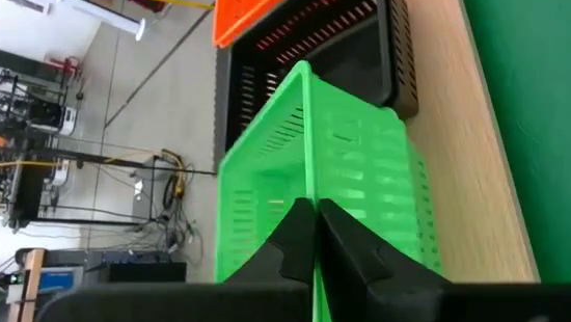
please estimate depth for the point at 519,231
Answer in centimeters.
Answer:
15.7 centimeters.
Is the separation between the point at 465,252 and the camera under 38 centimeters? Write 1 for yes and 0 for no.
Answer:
1
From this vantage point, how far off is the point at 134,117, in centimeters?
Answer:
Close to 379.0 centimeters.
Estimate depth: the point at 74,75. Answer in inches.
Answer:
It's about 198.4 inches away.
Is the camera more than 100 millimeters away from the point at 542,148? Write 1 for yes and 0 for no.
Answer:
1
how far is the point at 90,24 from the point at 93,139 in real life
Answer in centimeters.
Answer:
I'd say 164.3 centimeters.
